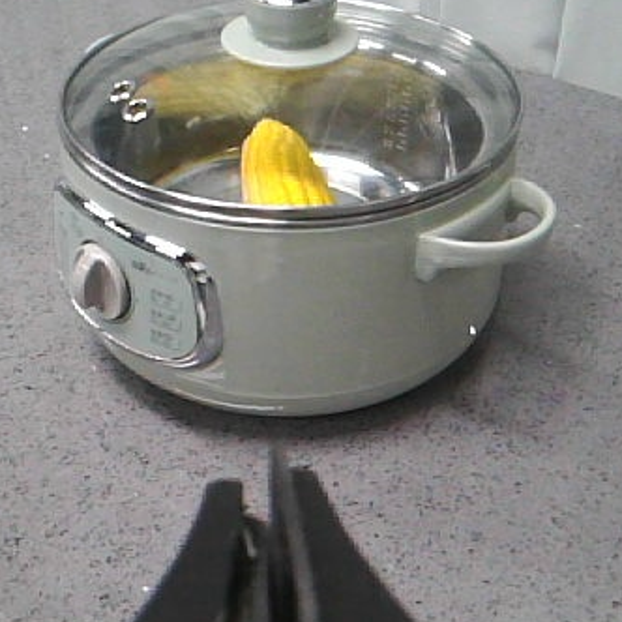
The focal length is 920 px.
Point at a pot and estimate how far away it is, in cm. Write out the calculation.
Location: (255, 308)
Edge pixels: (61, 267), (517, 127)
Span in the image = sqrt((517 - 61)^2 + (267 - 127)^2) = 477 px
Actual span: about 23.5 cm
Distance from the camera = focal length * actual span / span in the image = 920 * 23.5 / 477 = 45.3 cm
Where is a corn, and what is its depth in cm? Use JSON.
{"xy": [280, 175], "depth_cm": 50.4}
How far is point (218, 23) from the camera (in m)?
0.546
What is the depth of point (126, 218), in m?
0.421
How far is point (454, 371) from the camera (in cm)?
51.1
